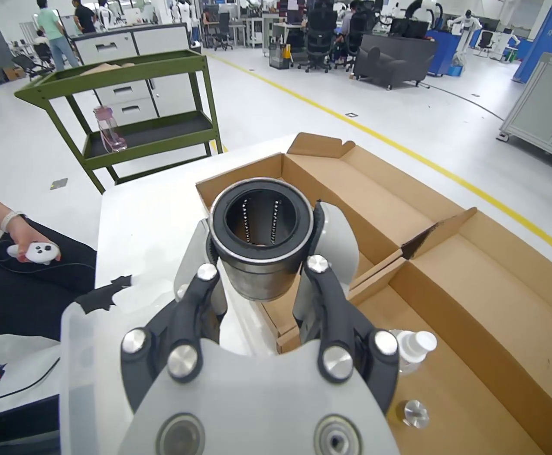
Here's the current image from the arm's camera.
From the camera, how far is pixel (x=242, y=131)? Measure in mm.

2038 millimetres.

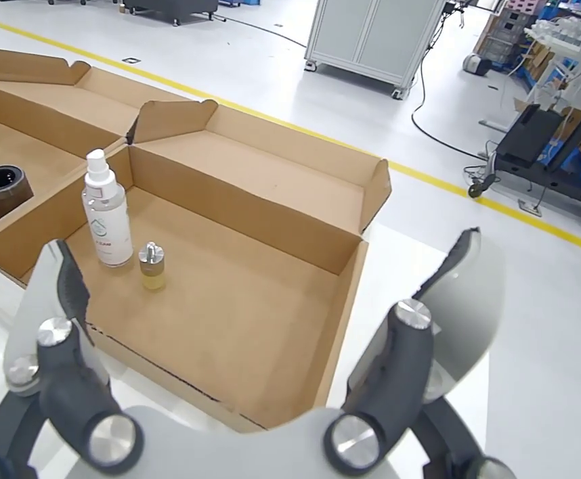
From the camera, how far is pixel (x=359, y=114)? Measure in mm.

2255 millimetres.

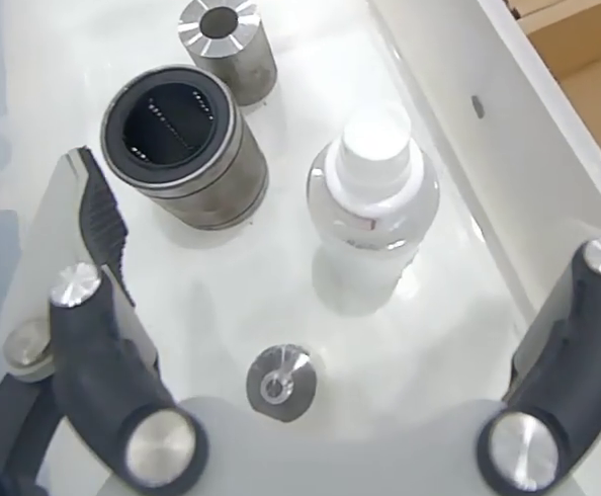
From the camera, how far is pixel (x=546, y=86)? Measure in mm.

134 millimetres.

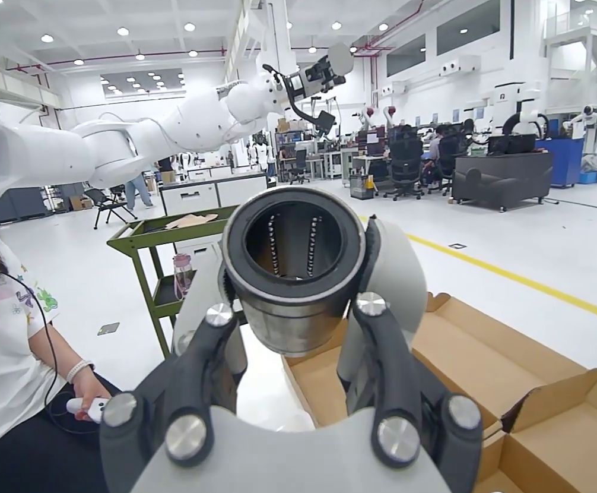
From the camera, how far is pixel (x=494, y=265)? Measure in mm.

2041 millimetres.

